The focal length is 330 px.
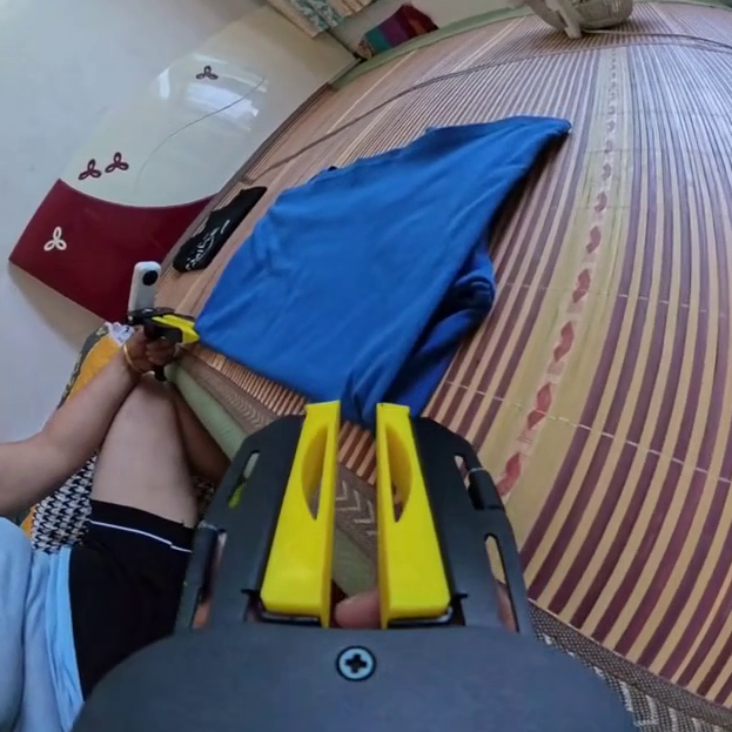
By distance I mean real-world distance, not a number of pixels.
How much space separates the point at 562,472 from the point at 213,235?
135.6cm

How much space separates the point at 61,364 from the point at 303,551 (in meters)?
1.769

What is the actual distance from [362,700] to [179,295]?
4.260ft

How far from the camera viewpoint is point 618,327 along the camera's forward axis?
17.6 cm

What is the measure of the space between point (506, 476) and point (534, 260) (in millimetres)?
176

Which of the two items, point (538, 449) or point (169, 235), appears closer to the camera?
point (538, 449)

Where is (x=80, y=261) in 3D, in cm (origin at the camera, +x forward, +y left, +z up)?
(111.2, 126.2, 51.5)

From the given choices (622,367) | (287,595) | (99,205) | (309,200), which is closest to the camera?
(287,595)

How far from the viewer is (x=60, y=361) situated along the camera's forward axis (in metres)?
1.139

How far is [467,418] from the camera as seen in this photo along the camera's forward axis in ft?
0.720

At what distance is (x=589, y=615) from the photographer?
4.35 inches

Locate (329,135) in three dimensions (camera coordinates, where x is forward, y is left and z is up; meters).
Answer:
(0.999, 0.115, 0.799)

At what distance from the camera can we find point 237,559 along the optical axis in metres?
0.060

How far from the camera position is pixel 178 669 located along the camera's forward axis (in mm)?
33

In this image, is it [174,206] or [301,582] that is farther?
[174,206]

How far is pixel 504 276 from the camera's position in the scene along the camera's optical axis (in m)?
0.261

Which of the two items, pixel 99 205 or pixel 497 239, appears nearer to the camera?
pixel 497 239

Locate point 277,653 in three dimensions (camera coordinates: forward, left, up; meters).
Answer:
(0.039, 0.014, -0.046)

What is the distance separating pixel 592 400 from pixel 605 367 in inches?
0.91

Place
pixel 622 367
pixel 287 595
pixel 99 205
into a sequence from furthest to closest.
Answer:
pixel 99 205, pixel 622 367, pixel 287 595

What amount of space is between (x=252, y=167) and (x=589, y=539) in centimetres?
186.7

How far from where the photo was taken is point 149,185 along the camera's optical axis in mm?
1227

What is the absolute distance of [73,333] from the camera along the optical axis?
1.167 m
